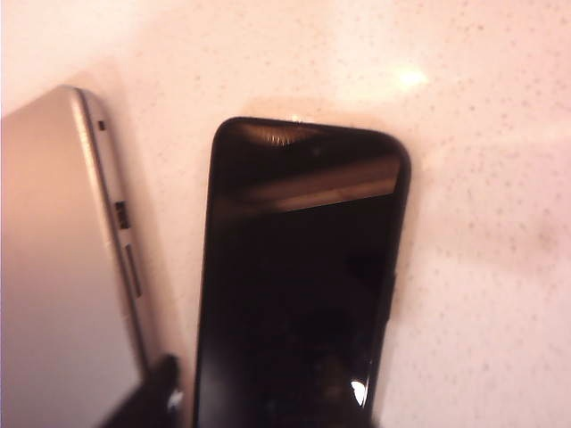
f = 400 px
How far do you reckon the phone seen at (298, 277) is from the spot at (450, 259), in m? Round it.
Just about 0.05m.

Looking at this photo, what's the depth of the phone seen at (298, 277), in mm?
Depth: 154mm.

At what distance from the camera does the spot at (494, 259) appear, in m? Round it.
The camera is 0.13m from the spot at (494, 259).

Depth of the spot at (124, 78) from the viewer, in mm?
I'd say 197mm.

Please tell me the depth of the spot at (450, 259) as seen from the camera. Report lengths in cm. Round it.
About 14cm from the camera.

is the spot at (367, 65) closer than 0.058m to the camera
No.

